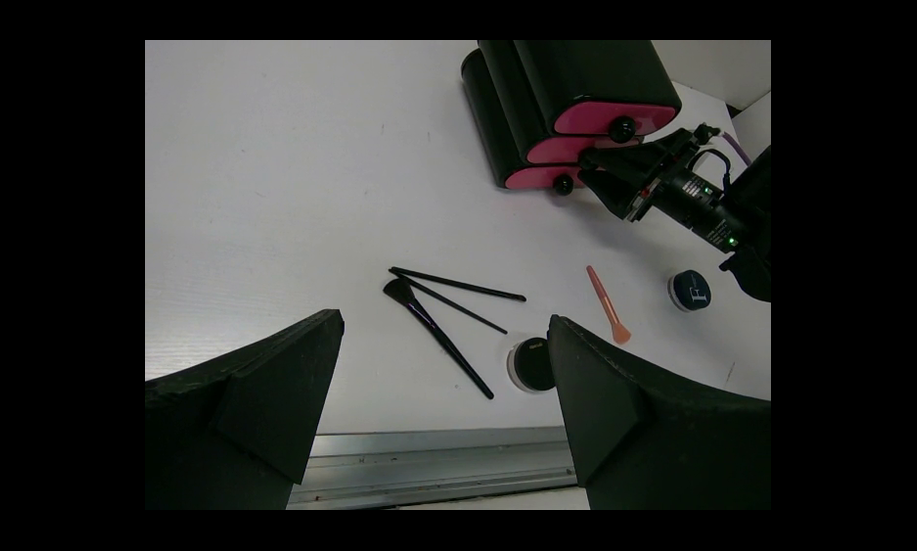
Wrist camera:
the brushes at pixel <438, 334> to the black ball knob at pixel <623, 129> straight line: 31.4 cm
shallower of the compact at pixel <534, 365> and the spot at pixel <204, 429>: the spot at pixel <204, 429>
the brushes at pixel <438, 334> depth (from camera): 43.0 cm
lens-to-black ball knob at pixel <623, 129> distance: 43.6 cm
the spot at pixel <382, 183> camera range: 47.5 cm
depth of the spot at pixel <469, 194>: 52.0 cm
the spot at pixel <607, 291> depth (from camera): 55.4 cm
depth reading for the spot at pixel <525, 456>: 43.4 cm
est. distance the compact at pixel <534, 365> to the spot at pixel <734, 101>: 89.1 cm
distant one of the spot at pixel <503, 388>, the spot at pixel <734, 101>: the spot at pixel <734, 101>
